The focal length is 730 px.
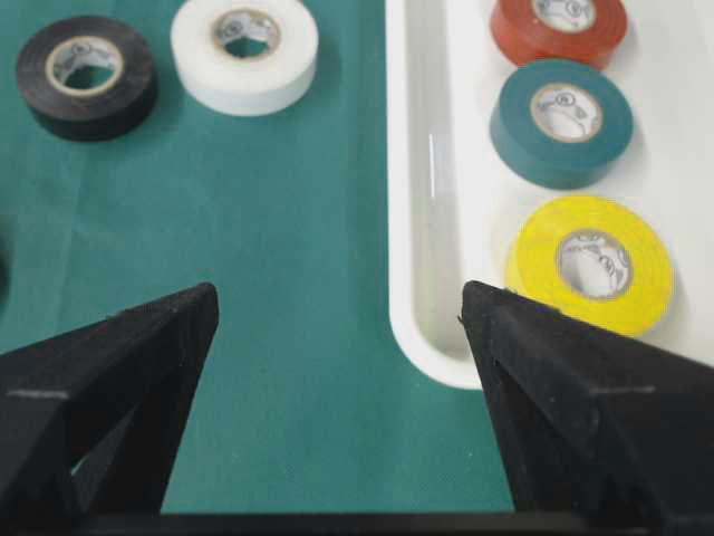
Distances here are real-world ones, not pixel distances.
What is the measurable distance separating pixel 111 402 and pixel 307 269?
231 millimetres

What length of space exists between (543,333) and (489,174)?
0.850 feet

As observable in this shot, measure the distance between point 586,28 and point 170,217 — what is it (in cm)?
23.8

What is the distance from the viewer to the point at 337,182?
0.35 m

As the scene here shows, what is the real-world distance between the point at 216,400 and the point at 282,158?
12.5 cm

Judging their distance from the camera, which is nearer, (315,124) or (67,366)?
(67,366)

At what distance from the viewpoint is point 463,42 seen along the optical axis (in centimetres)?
39.7

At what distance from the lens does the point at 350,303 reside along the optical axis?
0.33 meters

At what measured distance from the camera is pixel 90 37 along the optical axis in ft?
1.17

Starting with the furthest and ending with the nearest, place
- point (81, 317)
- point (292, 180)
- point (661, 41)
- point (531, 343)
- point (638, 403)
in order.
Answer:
1. point (661, 41)
2. point (292, 180)
3. point (81, 317)
4. point (531, 343)
5. point (638, 403)

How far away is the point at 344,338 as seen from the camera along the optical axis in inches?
12.56

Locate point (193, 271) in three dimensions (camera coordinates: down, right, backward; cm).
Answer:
(-0.4, -7.1, -32.6)

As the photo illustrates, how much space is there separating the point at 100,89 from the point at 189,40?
50 millimetres

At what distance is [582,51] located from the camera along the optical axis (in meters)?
0.38

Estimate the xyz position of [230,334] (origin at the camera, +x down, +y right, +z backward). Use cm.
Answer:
(2.4, -5.3, -31.5)

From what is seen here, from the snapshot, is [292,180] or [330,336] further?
[292,180]

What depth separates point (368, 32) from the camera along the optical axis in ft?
1.30

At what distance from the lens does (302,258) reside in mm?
334

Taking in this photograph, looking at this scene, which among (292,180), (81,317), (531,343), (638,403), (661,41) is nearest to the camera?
(638,403)

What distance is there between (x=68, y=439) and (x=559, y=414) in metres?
0.07

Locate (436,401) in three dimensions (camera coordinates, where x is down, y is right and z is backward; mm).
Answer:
(52, 36, -311)

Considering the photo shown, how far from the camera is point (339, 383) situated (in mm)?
310
